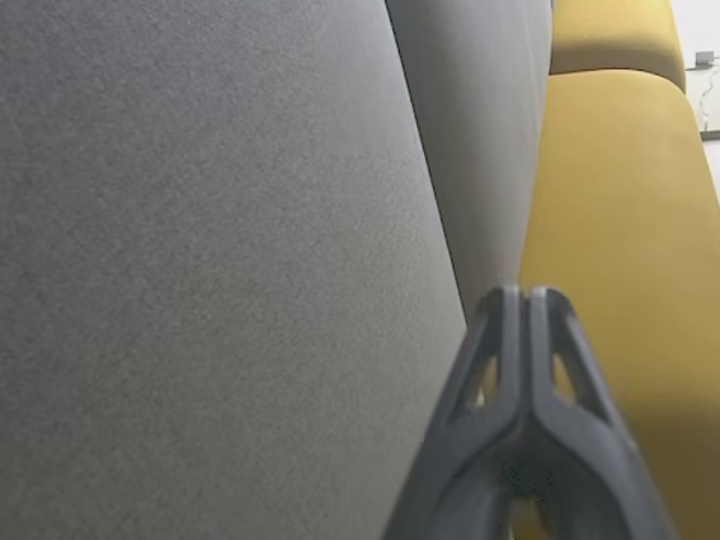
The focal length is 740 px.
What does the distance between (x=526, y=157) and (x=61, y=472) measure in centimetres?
85.6

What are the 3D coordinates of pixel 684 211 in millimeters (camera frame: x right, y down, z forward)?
(512, -89, 1096)

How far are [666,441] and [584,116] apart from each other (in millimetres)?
753

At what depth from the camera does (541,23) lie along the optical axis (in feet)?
3.909

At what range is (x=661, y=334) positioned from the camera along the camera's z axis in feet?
2.929

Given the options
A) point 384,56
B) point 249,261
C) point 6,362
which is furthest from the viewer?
point 384,56

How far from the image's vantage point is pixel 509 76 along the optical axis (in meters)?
0.875

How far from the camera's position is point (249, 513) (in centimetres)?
25.9

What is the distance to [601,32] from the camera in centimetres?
166.5

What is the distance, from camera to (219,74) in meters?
0.246

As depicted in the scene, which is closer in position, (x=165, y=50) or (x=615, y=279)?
(x=165, y=50)

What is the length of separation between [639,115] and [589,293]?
0.544 meters

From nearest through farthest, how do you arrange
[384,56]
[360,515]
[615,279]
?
[360,515], [384,56], [615,279]

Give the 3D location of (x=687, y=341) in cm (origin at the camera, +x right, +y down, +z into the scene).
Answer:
(41.0, 9.4, 88.0)

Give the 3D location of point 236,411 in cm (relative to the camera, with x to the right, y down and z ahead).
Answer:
(-3.7, 4.4, 25.1)

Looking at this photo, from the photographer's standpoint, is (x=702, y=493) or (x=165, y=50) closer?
(x=165, y=50)

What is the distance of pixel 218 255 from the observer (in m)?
0.243

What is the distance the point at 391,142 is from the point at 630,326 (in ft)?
2.072

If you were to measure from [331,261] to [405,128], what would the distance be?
153mm

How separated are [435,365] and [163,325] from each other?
0.240 m

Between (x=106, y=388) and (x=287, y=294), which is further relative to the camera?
(x=287, y=294)

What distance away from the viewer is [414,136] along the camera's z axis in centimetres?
45.8

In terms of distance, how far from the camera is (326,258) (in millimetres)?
309
